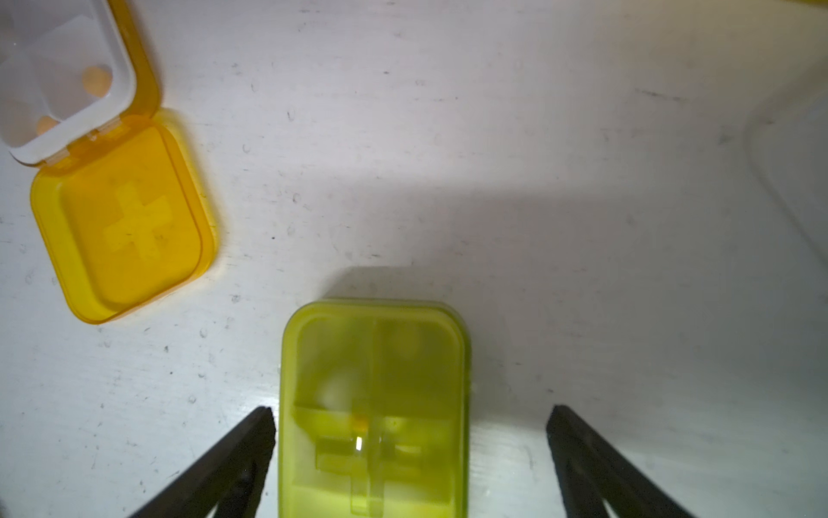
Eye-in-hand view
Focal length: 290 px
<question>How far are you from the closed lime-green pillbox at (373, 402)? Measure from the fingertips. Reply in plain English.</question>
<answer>Right now, the closed lime-green pillbox at (373, 402) is 19 mm from the gripper tips.</answer>
